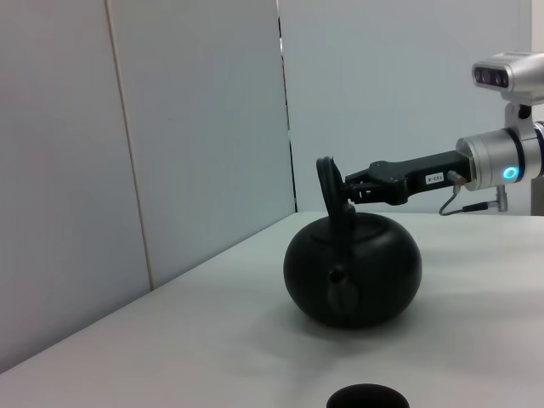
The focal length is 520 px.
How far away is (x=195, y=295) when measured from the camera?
0.62 m

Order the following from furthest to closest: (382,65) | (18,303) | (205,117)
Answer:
(382,65) → (205,117) → (18,303)

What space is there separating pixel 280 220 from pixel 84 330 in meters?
0.45

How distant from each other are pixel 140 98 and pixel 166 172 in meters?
0.10

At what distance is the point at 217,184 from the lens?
2.512 feet

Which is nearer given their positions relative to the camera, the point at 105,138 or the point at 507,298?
the point at 507,298

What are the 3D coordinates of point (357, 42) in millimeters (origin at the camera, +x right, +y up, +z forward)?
(150, 270, 856)

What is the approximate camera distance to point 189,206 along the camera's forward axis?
28.08 inches

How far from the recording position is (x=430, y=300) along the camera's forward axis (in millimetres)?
533

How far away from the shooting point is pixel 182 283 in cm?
66.8

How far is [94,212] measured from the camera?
1.889ft

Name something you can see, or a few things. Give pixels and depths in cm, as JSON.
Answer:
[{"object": "handle", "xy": [333, 189], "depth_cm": 48.6}]

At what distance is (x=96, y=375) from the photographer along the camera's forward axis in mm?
460

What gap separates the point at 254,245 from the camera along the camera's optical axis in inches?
31.53

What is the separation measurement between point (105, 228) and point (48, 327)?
122 millimetres

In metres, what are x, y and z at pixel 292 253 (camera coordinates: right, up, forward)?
(0.025, -0.045, 0.486)

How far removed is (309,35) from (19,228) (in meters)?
0.59

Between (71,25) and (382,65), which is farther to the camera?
(382,65)
